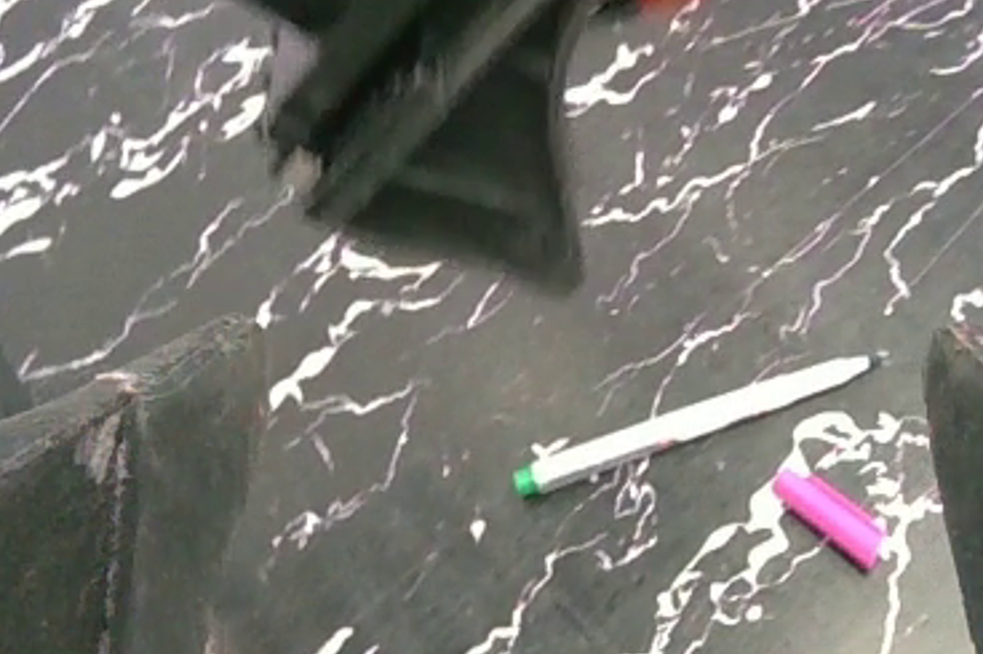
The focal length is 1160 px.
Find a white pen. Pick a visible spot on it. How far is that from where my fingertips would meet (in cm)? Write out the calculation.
Where the fingertips would meet: pixel (592, 344), depth: about 14.9 cm
White pen: pixel (789, 388), depth: about 40.8 cm
Forward = object depth - fingertip depth = 40.8 - 14.9 = 25.9 cm
Right of the fingertips: about 5.5 cm
Down from the fingertips: about 4.6 cm
Distance = sqrt(forward^2 + right^2 + down^2) = sqrt(25.9^2 + 5.5^2 + 4.6^2) = 26.9 cm
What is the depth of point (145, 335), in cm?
45.9
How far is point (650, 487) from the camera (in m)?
0.40
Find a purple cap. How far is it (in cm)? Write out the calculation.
Pixel: (813, 500)
Edge pixels: (780, 472), (879, 553)
Size in the image = sqrt((879 - 780)^2 + (553 - 472)^2) = 128 px
Actual size: about 4.1 cm
Depth = focal length * actual size / size in the image = 1160 * 4.1 / 128 = 37.2 cm
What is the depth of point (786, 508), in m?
0.39
